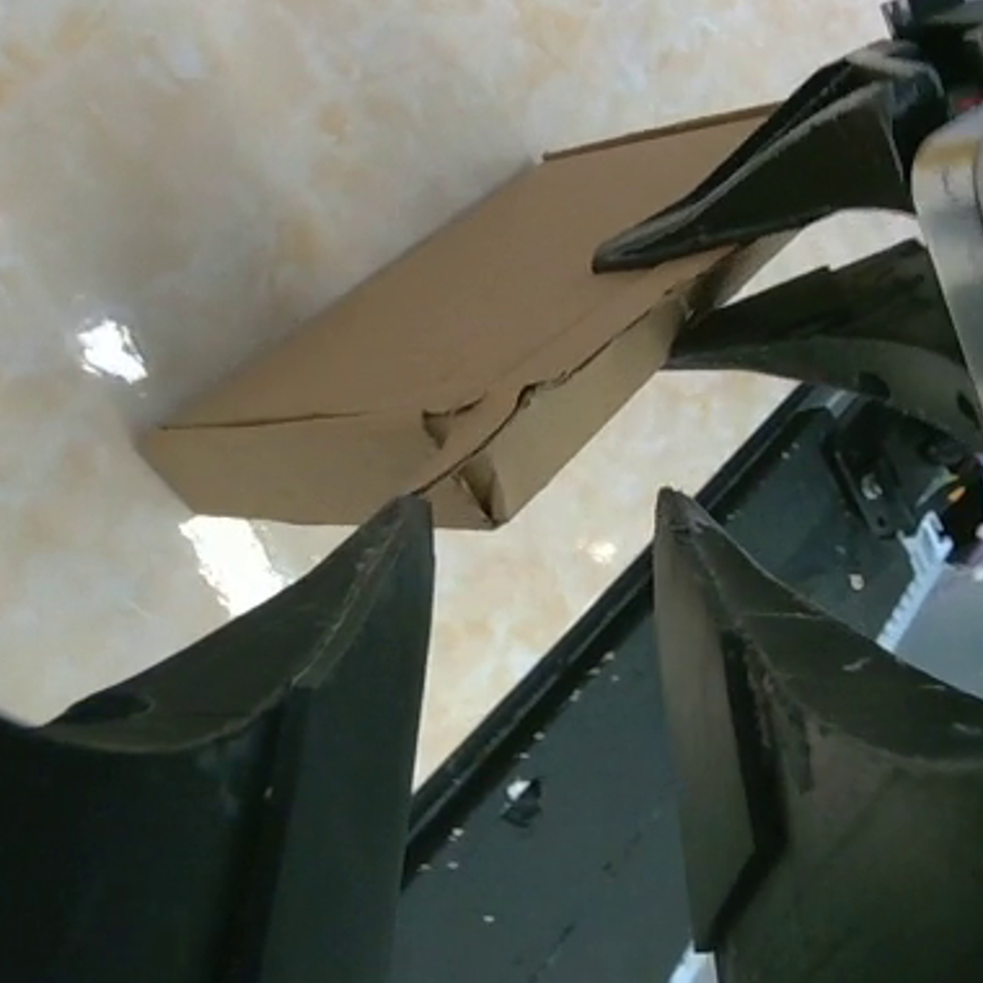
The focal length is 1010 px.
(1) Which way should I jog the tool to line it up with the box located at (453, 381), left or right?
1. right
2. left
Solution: 2
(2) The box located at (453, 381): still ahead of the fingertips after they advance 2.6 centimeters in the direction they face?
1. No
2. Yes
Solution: 2
